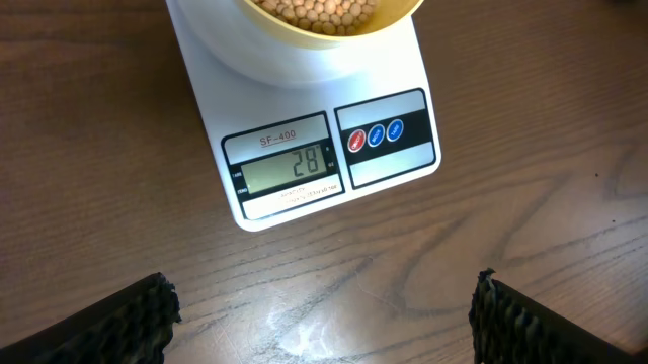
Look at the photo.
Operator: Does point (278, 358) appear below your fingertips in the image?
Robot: Yes.
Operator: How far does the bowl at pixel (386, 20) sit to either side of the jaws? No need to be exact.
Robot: 0.03 m right.
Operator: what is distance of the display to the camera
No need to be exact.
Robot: 0.21 m.
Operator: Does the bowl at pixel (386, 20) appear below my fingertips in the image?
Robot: No.
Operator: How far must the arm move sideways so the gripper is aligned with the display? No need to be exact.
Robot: 0.03 m left.
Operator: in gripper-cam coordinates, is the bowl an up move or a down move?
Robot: Up.
